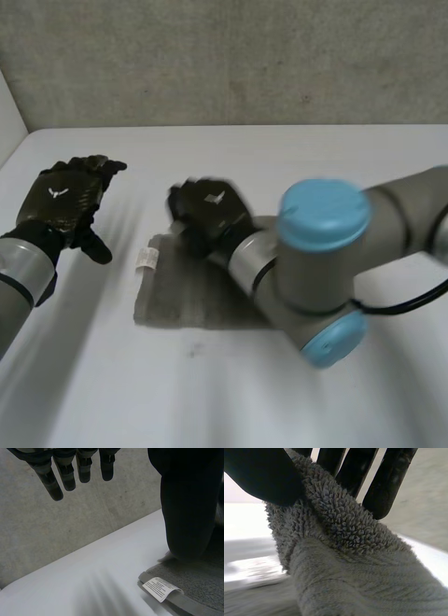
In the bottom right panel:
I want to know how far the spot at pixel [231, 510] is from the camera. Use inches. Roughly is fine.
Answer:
21 in
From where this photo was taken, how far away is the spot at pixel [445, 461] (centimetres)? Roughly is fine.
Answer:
57 cm
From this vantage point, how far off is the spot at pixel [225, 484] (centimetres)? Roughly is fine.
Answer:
58 cm
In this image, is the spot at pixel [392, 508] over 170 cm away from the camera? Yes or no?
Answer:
no
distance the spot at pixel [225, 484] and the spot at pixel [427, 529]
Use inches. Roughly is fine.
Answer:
23 in
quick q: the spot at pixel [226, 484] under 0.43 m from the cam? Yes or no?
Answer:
no
